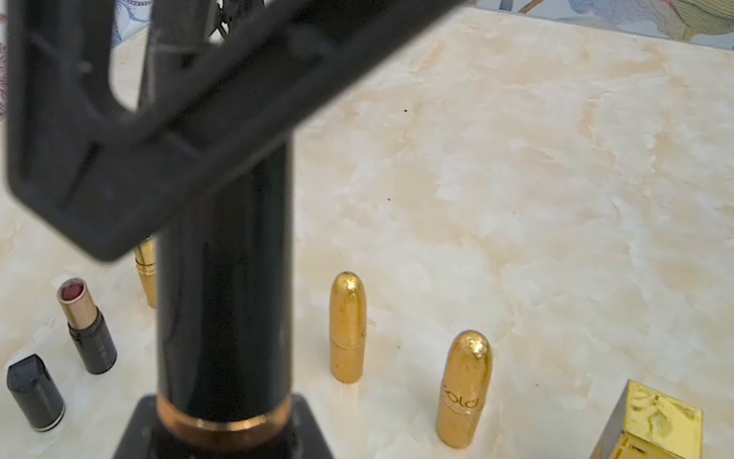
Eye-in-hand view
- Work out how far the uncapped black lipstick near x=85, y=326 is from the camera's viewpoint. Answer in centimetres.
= 28.5
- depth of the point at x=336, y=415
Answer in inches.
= 12.4
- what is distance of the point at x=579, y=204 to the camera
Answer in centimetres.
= 43.3
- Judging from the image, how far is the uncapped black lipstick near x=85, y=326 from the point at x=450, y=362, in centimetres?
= 19.1
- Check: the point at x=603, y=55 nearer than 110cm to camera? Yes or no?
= Yes
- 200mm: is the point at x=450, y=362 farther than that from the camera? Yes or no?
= Yes
